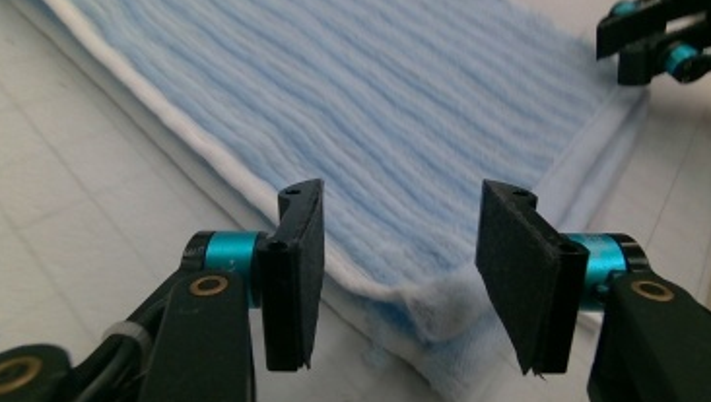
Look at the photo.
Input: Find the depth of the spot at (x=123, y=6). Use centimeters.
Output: approximately 19.2 centimeters
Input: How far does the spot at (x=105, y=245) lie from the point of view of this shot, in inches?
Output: approximately 4.7 inches
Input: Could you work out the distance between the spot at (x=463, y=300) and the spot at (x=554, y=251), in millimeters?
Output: approximately 52 millimeters
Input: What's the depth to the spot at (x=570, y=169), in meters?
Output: approximately 0.200 meters
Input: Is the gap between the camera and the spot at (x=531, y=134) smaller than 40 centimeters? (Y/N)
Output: Y
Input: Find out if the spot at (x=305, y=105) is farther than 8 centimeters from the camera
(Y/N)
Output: Y
